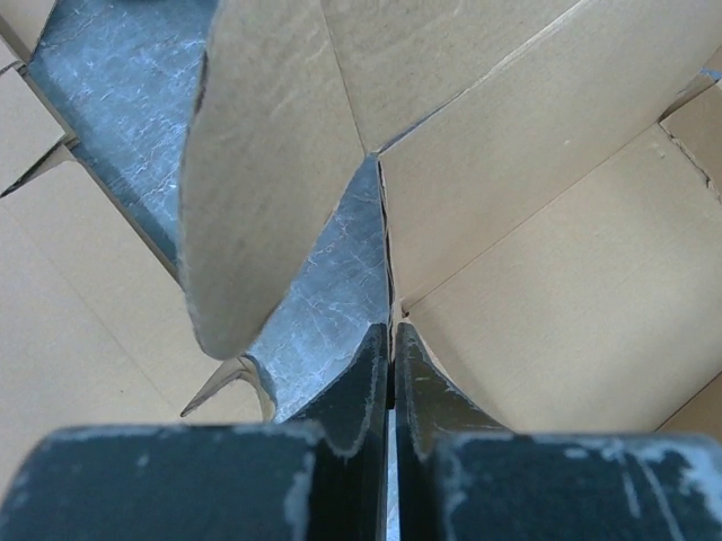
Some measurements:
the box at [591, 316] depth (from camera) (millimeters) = 343
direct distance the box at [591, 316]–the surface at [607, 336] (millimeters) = 19
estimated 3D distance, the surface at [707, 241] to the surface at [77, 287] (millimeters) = 443
